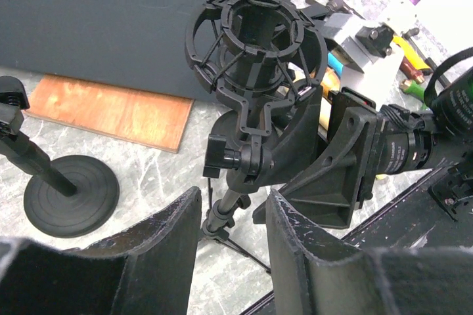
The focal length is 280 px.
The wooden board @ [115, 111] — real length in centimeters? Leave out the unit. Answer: 22.3
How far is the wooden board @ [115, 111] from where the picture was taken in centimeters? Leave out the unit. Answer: 41.9
